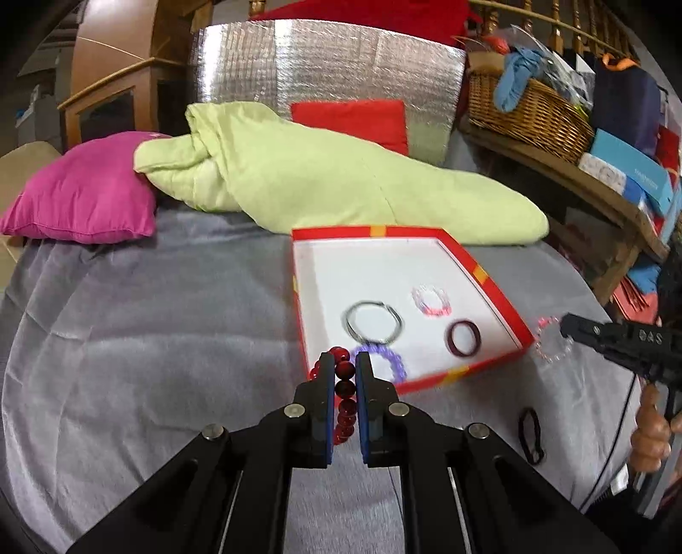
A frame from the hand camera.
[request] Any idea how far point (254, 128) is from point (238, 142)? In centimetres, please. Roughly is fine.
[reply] Somewhere around 5 cm.
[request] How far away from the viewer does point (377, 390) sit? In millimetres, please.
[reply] Estimated at 89 mm.
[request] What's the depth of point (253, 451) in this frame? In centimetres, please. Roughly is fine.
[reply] I'd say 6 cm.
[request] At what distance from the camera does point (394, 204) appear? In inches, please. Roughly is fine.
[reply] About 17 in.
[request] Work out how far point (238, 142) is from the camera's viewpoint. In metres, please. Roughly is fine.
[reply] Close to 0.35 m.
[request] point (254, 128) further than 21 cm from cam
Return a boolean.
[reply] True
